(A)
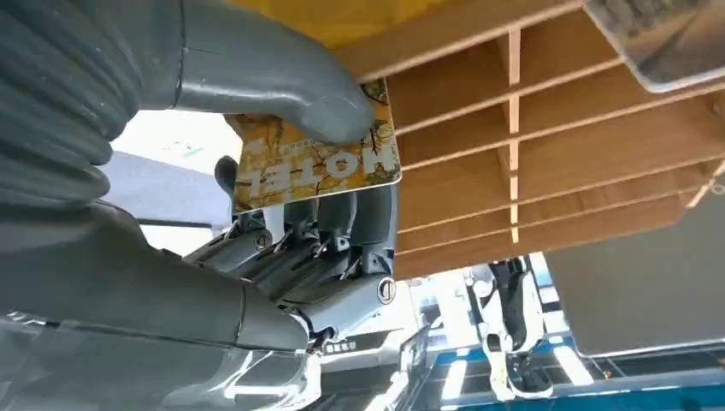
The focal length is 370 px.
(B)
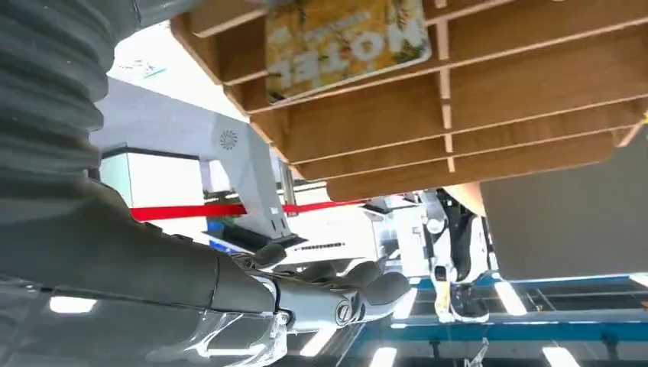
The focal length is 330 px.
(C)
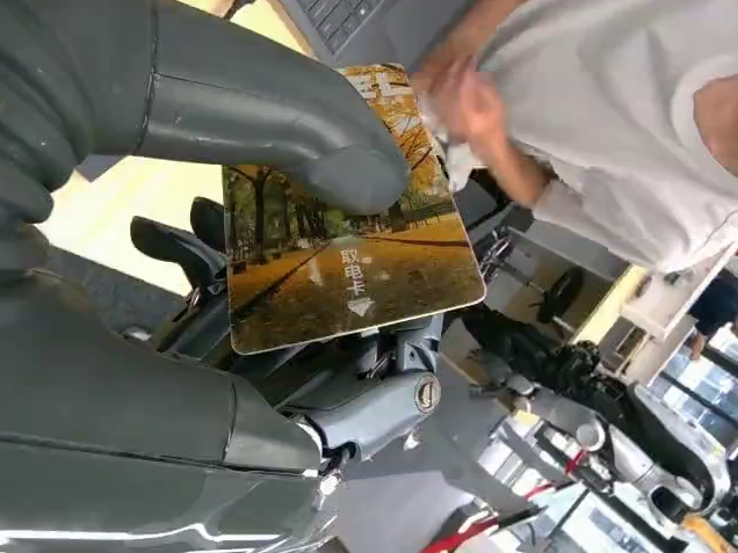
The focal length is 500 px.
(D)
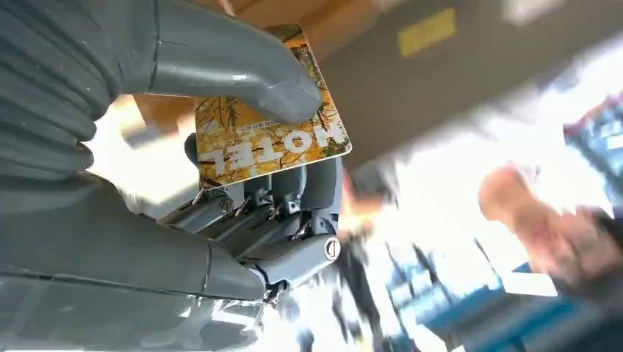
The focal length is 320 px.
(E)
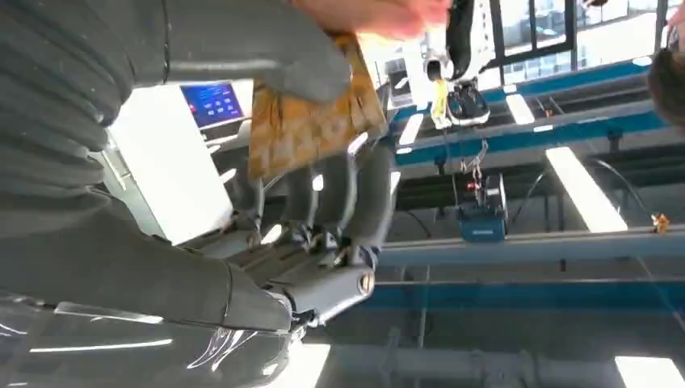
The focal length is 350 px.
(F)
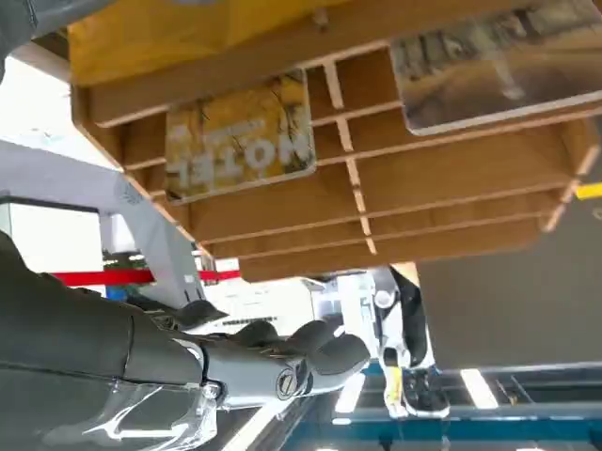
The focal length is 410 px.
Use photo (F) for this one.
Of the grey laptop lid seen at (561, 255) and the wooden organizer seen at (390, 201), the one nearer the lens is the wooden organizer.
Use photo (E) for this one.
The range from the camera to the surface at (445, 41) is one hundred sixty-five centimetres.
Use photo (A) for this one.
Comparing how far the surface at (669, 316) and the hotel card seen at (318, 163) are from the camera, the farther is the surface at (669, 316).
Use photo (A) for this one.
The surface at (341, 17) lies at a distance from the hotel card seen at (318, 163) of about five centimetres.
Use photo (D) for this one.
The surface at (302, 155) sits twelve centimetres from the camera.
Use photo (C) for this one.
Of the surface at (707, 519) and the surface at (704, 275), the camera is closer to the surface at (707, 519).
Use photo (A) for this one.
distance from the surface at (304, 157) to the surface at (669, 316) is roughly thirty-two centimetres
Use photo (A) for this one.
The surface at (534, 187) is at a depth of nineteen centimetres.
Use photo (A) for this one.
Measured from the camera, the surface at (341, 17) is thirteen centimetres away.
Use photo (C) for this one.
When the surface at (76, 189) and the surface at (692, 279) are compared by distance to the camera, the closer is the surface at (76, 189).
